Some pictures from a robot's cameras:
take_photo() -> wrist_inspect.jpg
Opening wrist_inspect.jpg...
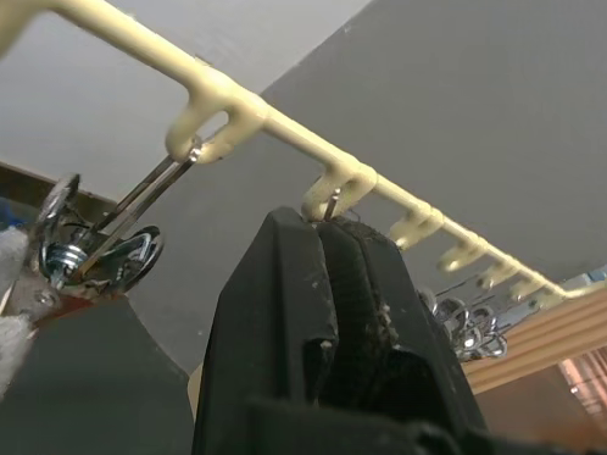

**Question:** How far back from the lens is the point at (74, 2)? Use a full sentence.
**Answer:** Along the camera's viewing axis, the point at (74, 2) is 0.071 meters out.

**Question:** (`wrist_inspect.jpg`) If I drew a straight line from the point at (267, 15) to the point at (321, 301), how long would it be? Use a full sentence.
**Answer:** The Euclidean distance from the point at (267, 15) to the point at (321, 301) measures 0.791 meters.

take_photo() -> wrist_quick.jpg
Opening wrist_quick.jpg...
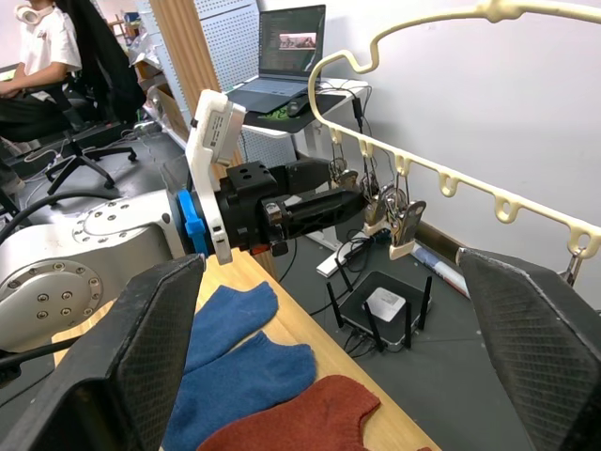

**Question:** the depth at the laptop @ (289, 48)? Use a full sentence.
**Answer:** Relative to the camera, the laptop @ (289, 48) sits at a depth of 1.237 meters.

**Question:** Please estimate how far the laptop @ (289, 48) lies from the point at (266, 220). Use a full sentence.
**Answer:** The vector from the laptop @ (289, 48) to the point at (266, 220) has a length of 1.156 meters.

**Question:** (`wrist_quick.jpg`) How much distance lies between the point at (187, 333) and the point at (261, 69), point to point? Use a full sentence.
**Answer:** The direct distance between the point at (187, 333) and the point at (261, 69) works out to 1.412 meters.

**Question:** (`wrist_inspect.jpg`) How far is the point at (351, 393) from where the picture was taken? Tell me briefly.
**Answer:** The point at (351, 393) is at a depth of 0.068 meters.

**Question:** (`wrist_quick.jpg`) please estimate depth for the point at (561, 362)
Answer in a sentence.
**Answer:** The camera's distance to the point at (561, 362) comes out to 0.065 meters.

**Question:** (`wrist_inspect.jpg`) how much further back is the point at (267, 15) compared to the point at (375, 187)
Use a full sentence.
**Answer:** Taking the point at (375, 187) as the reference, the point at (267, 15) is farther away by 0.657 meters.

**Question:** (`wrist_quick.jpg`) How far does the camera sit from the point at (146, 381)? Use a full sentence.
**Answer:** Along the camera's viewing axis, the point at (146, 381) is 0.067 meters out.

